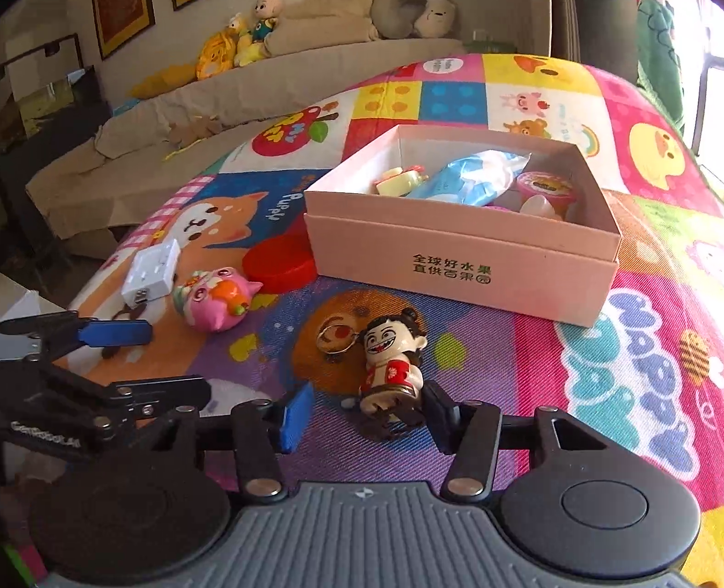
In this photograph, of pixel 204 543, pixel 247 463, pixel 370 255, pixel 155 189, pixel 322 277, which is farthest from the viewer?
pixel 155 189

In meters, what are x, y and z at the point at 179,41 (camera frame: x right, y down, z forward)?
(-1.025, -1.431, 1.321)

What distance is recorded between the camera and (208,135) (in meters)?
1.276

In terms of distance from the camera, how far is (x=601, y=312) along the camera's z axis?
0.630ft

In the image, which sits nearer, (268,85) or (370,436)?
(370,436)

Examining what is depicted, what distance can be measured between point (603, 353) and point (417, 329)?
0.395 feet

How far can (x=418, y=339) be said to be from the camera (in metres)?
0.168

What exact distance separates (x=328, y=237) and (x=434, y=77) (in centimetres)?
41.5

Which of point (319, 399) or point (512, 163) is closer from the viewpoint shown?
point (319, 399)

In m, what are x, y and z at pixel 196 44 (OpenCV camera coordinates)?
(-0.894, -1.358, 1.321)

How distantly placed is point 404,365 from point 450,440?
0.052 metres

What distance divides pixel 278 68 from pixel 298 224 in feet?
3.913

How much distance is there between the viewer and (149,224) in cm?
39.5

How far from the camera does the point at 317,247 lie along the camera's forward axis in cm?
23.7

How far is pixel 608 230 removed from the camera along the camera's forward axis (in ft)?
0.535

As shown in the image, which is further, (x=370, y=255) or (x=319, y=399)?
(x=370, y=255)

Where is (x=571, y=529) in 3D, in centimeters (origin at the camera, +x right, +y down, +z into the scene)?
(3.4, 3.8, 3.8)

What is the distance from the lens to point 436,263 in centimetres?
20.4

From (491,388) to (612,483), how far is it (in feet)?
0.404

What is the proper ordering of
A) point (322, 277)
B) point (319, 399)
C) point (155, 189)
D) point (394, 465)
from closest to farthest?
point (394, 465) → point (319, 399) → point (322, 277) → point (155, 189)

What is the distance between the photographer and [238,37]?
1.224 m

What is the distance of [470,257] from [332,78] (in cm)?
120.9

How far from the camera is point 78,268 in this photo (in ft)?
4.701
